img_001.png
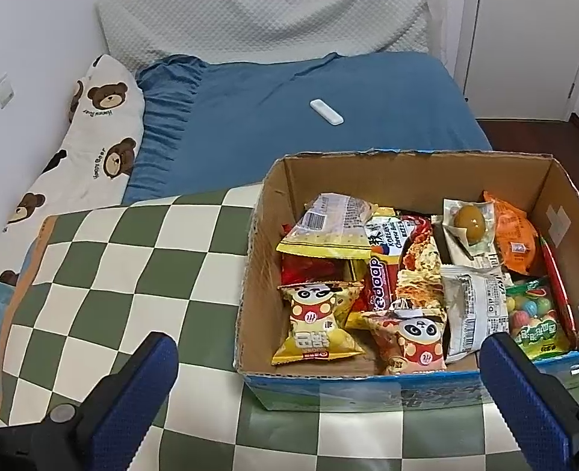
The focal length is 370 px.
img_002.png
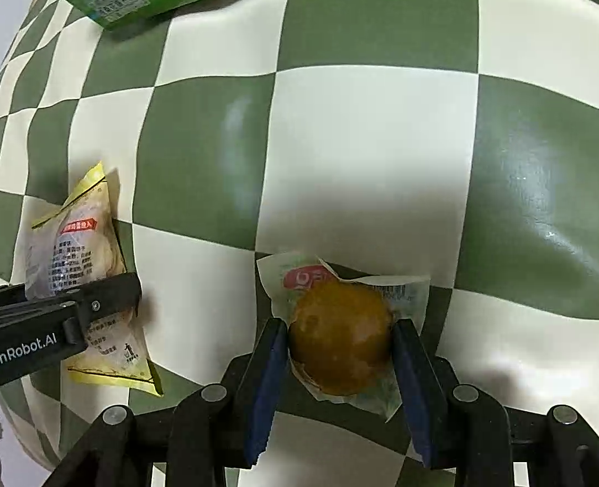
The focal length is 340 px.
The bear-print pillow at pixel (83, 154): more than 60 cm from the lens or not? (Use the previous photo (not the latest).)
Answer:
yes
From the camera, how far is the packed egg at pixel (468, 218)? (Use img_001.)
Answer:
The camera is 37.0 cm from the packed egg at pixel (468, 218).
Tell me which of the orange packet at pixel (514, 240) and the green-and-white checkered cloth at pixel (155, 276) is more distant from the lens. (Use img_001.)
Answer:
The green-and-white checkered cloth is the more distant one.
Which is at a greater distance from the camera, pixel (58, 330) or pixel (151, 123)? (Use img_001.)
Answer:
pixel (151, 123)
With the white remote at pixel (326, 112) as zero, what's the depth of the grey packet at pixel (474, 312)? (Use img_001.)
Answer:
I'd say -91.6 cm.
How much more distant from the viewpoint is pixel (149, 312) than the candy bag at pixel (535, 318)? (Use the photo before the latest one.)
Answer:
It's 10.8 cm deeper.
